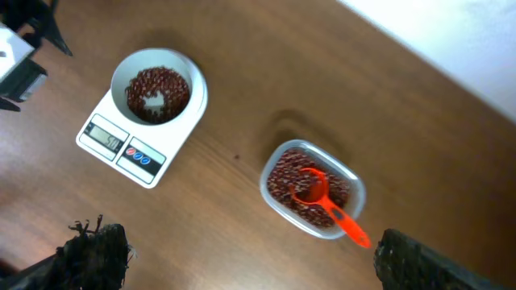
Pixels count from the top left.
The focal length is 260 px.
width of the scale in scene (meters) = 0.136
the scale size along longest axis (meters) = 0.224
